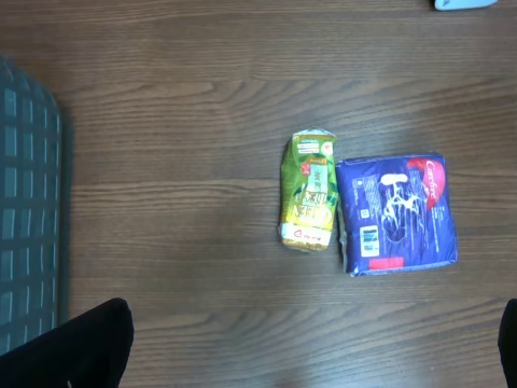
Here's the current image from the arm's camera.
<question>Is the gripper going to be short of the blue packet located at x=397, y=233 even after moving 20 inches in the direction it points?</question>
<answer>no</answer>
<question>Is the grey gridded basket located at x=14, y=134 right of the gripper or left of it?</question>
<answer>left</answer>
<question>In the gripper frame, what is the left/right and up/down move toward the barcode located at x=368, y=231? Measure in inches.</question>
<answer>2.6 right, 5.1 down</answer>
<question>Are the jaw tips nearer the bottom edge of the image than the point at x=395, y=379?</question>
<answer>no</answer>
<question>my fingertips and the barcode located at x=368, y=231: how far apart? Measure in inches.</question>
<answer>11.4</answer>
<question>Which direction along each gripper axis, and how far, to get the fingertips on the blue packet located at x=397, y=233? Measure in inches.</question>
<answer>3.8 right, 5.1 down, 9.8 forward</answer>
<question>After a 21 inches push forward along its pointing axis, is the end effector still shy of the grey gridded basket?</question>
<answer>no</answer>
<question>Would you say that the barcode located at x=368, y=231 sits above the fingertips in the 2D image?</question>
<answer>yes</answer>
